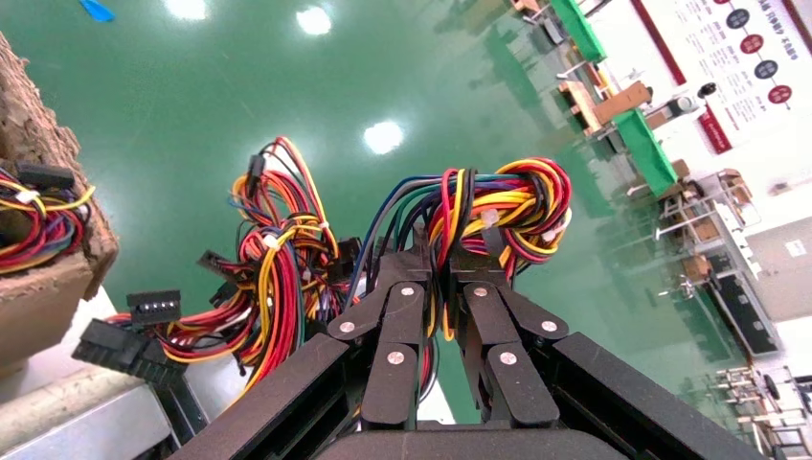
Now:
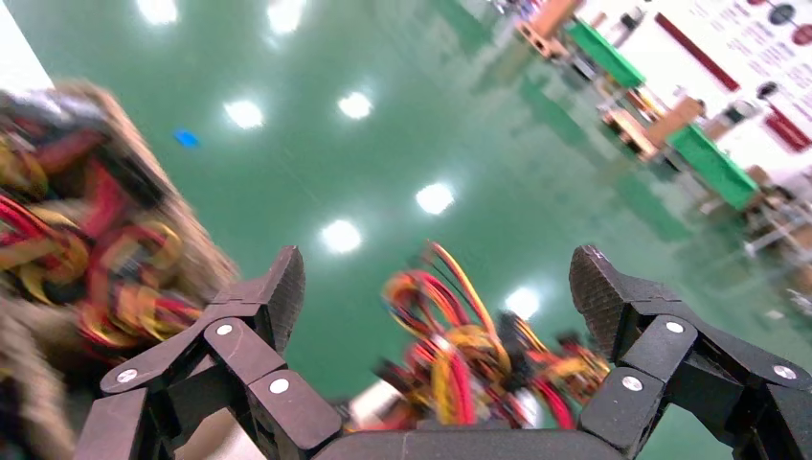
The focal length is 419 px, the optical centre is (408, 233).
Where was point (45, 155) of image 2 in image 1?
out of view
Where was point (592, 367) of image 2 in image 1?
hidden
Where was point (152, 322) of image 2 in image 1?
out of view
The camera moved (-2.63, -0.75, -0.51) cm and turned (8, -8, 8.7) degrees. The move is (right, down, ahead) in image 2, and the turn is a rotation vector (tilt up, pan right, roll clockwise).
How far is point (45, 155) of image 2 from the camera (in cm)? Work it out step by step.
Match in image 1: out of view, so can't triangulate
Depth: about 26.3 cm
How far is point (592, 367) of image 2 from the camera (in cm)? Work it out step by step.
Match in image 1: hidden, so can't triangulate
Depth: about 32.2 cm
